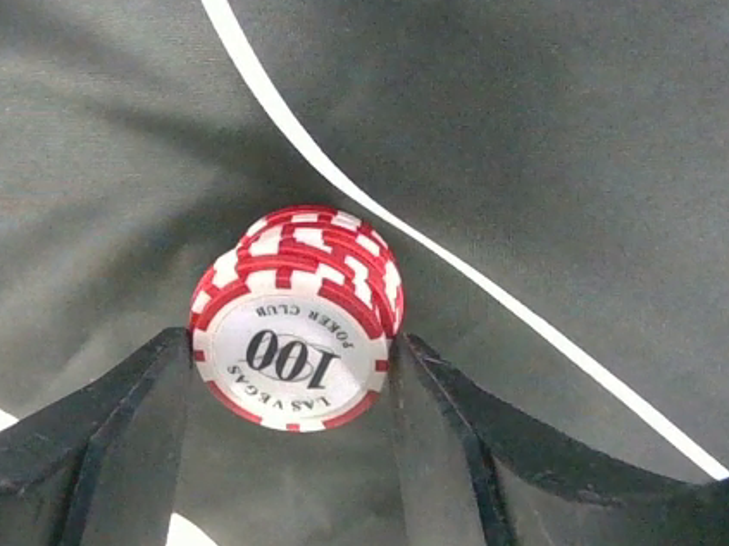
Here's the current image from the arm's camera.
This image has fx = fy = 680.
### Of point (317, 326) and point (195, 209), which has the smaller depth?
point (317, 326)

### What depth would a depth sensor at the camera report for point (56, 117)?
about 143 mm

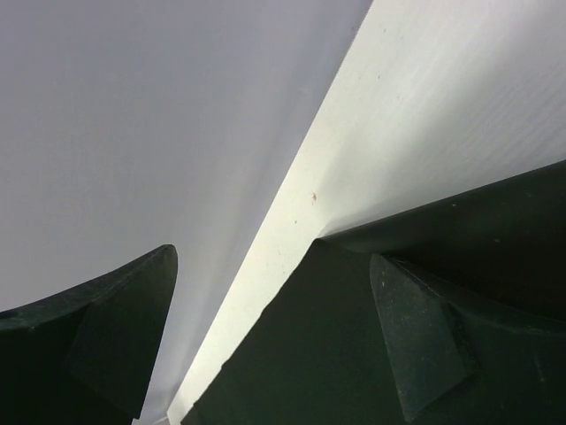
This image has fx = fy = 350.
### Of point (91, 343) and point (213, 147), which has the smaller depth?
point (91, 343)

### What depth would a depth sensor at the camera report for point (235, 240)?
about 277 mm

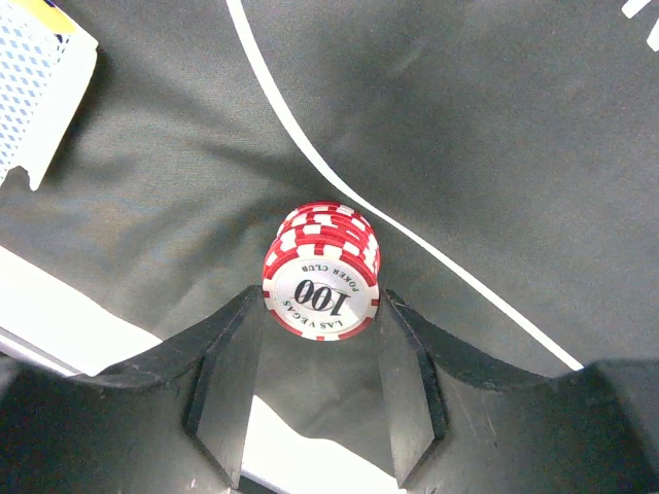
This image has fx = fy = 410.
### Of point (94, 164) and point (221, 28), which has the smaller depth?
point (221, 28)

### What depth would a depth sensor at the camera report for point (68, 39)?
about 121 mm

